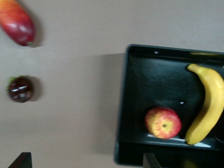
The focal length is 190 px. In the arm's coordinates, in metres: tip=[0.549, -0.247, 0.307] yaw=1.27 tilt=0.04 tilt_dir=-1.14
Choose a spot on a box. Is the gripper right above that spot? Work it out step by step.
Box: at (156, 77)
Where the gripper would land: (99, 102)
Offset right in the image ~ 0.138 m
Offset up in the image ~ 0.059 m
Image right, in the arm's axes = (cos(yaw), sin(yaw)) = (cos(1.27), sin(1.27)) = (0.296, 0.955)
Image up, in the arm's axes = (-sin(yaw), cos(yaw)) = (-0.955, 0.296)
Move = offset right * image right + offset up * image up = 0.138 * (0.296, 0.955) + 0.059 * (-0.955, 0.296) = (-0.015, 0.149) m
New position = tip + move = (0.549, -0.247) + (-0.015, 0.149) = (0.534, -0.098) m
Distance to move = sqrt((-0.015)**2 + 0.149**2) = 0.150 m
Lined up (within 0.02 m)? 0.150 >= 0.02, so no
